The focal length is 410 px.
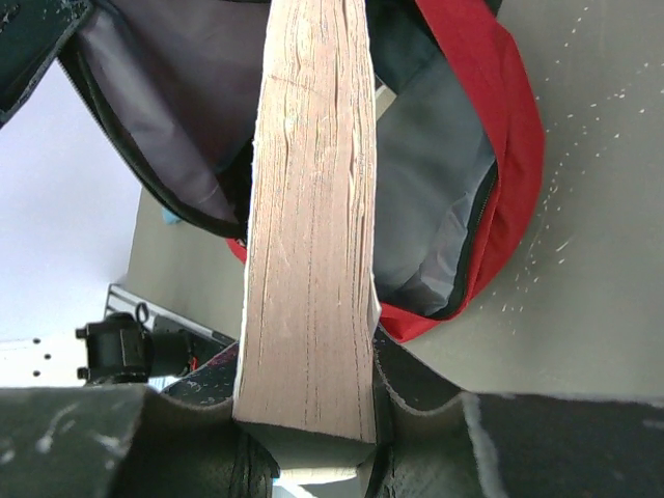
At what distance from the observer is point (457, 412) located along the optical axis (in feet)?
0.132

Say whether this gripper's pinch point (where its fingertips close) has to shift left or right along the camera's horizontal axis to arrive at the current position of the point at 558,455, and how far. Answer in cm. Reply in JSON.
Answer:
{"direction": "right", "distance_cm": 2.1}

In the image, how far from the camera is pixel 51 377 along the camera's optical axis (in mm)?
438

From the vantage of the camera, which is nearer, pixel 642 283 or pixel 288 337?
pixel 288 337

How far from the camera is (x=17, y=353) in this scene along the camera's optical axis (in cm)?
42.8

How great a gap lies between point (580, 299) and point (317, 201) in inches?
10.87

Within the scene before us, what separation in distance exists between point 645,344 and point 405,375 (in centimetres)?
26.8

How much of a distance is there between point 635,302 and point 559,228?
0.070 meters

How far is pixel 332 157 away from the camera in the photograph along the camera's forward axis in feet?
0.308

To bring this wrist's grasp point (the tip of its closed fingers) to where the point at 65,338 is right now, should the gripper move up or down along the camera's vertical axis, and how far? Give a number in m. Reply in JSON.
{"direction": "down", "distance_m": 0.078}

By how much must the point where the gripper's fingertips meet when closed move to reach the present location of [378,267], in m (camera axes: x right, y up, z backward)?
(0.049, 0.006, -0.247)

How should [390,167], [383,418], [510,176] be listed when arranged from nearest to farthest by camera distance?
[383,418]
[510,176]
[390,167]

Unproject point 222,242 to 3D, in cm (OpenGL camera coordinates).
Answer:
(-15.5, 1.5, -57.8)

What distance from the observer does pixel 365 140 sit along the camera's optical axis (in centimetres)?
9.8

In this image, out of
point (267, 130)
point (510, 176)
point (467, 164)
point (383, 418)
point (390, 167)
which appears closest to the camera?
point (383, 418)

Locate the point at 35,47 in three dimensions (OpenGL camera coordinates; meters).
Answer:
(-0.153, 0.106, -0.208)

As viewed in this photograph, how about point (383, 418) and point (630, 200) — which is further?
point (630, 200)

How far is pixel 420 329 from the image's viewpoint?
340 mm

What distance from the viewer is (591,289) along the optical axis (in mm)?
288

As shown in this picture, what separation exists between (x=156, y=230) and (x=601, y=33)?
66.6cm

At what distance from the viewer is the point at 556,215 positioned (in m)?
0.308

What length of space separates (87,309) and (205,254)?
0.349 metres

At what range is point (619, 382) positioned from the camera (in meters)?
0.272

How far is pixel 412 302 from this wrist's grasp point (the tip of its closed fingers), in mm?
203

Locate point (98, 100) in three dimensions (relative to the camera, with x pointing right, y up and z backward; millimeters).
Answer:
(-152, 99, -261)

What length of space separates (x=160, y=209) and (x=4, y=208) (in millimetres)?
241
